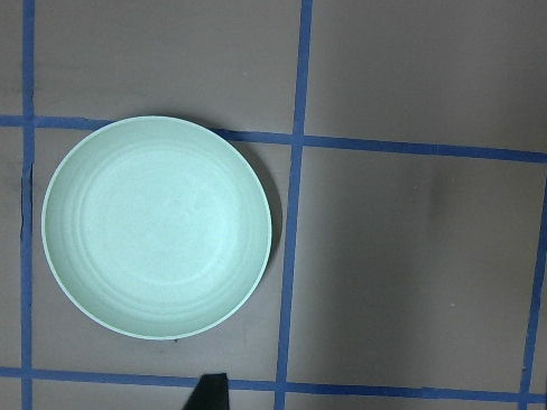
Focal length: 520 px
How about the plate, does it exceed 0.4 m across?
no
